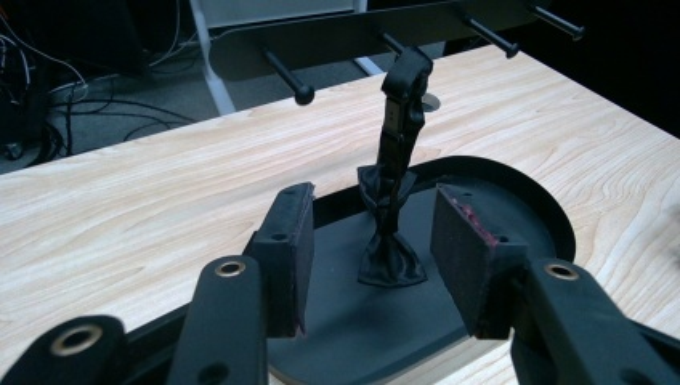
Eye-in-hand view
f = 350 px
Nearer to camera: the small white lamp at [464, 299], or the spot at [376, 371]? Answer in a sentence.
I can't see the small white lamp here.
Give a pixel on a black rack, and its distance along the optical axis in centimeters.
[321, 36], 17.2 centimeters
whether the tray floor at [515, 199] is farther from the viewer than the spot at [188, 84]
no
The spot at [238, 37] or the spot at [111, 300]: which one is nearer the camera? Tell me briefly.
The spot at [238, 37], I think.
